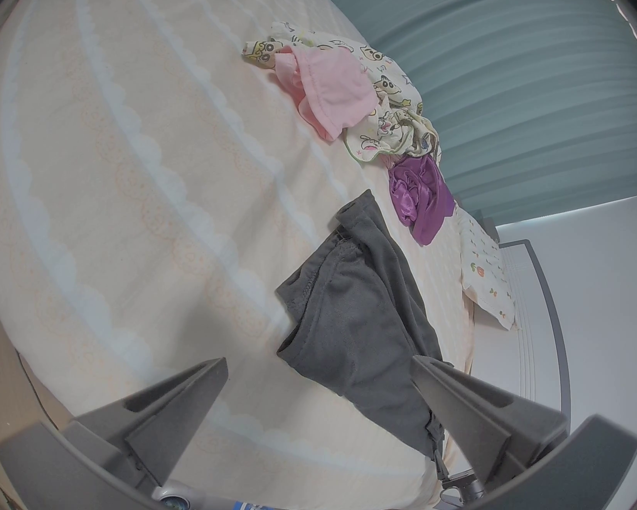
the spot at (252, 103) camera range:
16.3cm
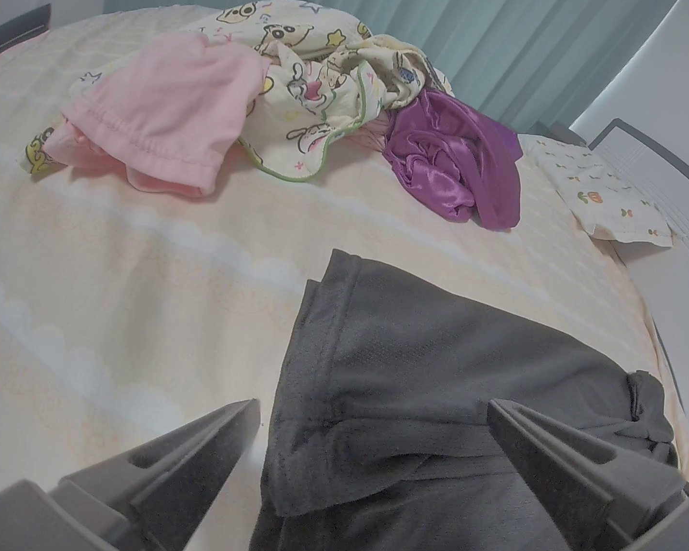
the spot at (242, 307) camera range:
11.1cm
